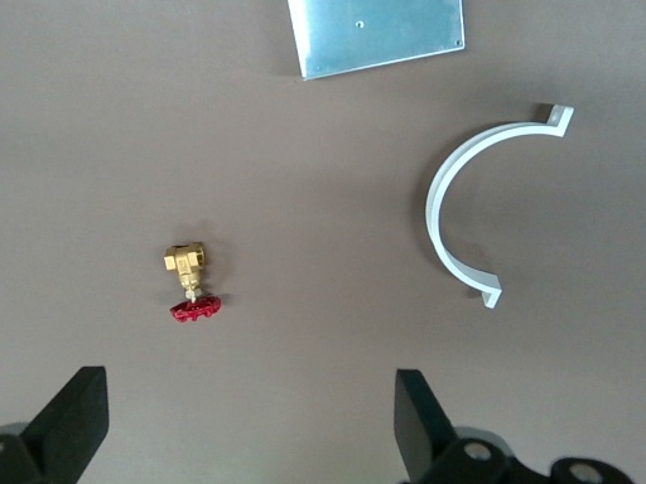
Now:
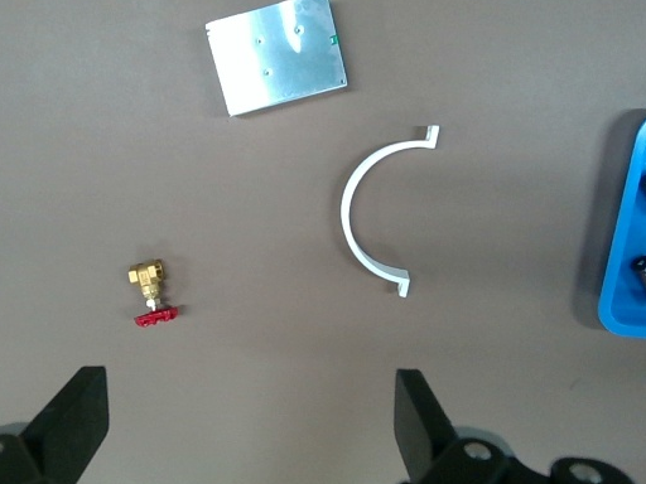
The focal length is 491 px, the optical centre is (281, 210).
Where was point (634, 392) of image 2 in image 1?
out of view
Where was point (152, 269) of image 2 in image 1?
[192, 255]
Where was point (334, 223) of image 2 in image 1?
[417, 216]
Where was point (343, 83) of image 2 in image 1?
[460, 46]
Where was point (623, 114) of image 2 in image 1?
out of view
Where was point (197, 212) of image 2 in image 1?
[249, 192]
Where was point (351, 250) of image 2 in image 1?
[434, 248]
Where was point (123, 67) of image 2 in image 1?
[163, 2]
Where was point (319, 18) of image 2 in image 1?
out of view
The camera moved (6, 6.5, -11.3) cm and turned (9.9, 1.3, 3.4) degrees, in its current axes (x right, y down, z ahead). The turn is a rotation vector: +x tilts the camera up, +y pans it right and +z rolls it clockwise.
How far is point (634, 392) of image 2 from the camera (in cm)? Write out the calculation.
In image 1: out of view, so can't triangulate
Depth ≈ 61.1 cm
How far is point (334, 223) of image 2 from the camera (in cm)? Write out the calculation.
In image 1: (417, 216)
Lens distortion: small
Without the rotation = (417, 216) rotated by (-9.9, -1.3, -3.4) degrees = (410, 294)
Shift in x = 410 − 334 = 76 px
Pixels from centre = 410 − 281 = 129 px
Depth = (focal length × move right − pixels from centre × move ahead) ÷ shift = (491 × 6 − 129 × (-11.3)) ÷ 76 = (2946 − (-1457.7)) ÷ 76 = 4403.7 ÷ 76 = 57.9 cm
